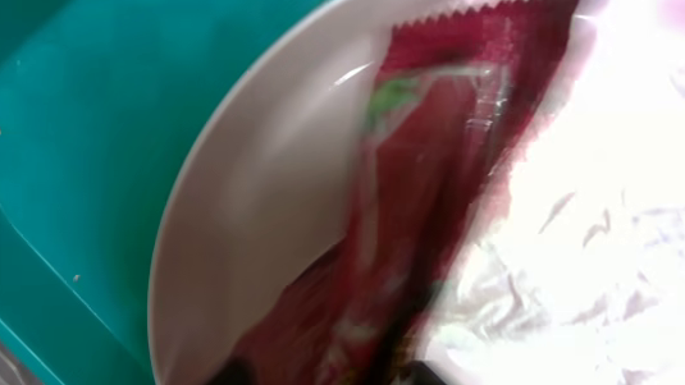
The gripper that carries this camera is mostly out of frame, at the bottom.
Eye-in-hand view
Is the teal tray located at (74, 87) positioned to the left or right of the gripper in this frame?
left
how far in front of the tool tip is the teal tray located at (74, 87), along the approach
0.043 metres
